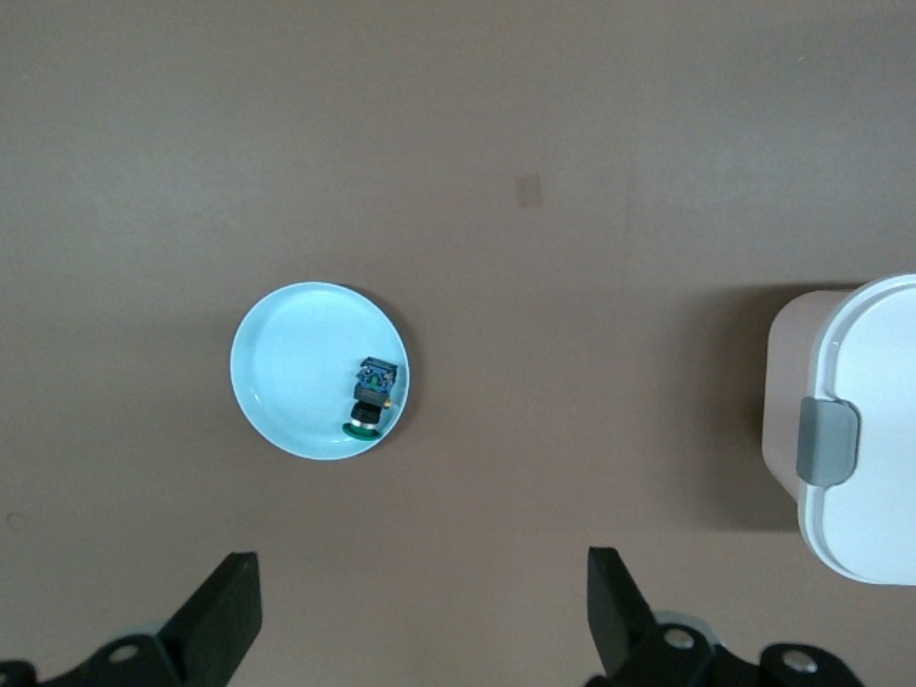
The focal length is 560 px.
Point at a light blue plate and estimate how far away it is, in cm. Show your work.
Pixel: (295, 371)
Edge pixels: (229, 371), (410, 371)
Apparent size = 410 - 229 = 181 px
Real size ≈ 18.7 cm
Distance = focal length × real size / apparent size = 560 × 18.7 / 181 = 57.9 cm
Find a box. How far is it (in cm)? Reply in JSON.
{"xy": [859, 430], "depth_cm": 39.4}
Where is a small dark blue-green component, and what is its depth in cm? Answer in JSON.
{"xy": [371, 394], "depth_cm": 54.8}
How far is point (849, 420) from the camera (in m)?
0.393
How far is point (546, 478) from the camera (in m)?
0.583
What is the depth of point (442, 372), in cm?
57.0
